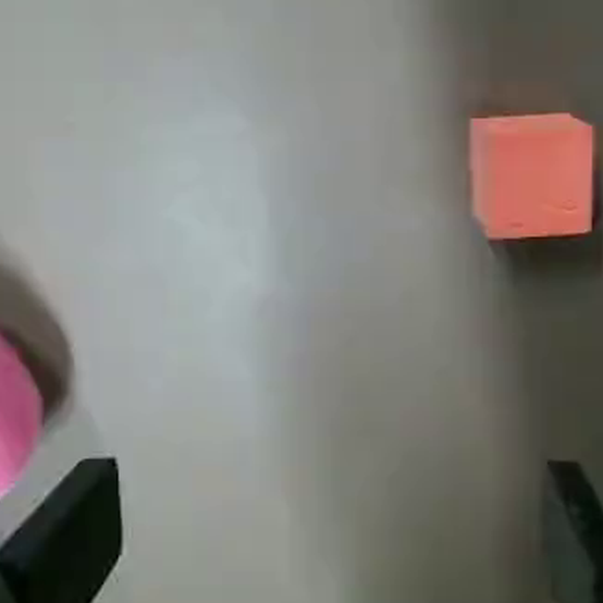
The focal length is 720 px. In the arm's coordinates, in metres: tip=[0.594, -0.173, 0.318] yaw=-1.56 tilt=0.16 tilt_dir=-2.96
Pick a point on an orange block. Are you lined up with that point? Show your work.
Orange block: at (531, 163)
Where the gripper would land: (354, 177)
Gap right in the image ≈ 0.100 m
Gap up in the image ≈ 0.020 m
Image right, in the arm's axes = (cos(yaw), sin(yaw)) = (cos(-1.56), sin(-1.56)) = (0.011, -1.000)
Image up, in the arm's axes = (-sin(yaw), cos(yaw)) = (1.000, 0.011)
Move = gap right * image right + gap up * image up = 0.100 * (0.011, -1.000) + 0.020 * (1.000, 0.011) = (0.021, -0.100) m
Target = tip + move = (0.594, -0.173) + (0.021, -0.100) = (0.615, -0.273) m
Length of the move = sqrt(0.021^2 + (-0.100)^2) = 0.102 m
Lined up (within 0.02 m)? 0.102 >= 0.02, so no
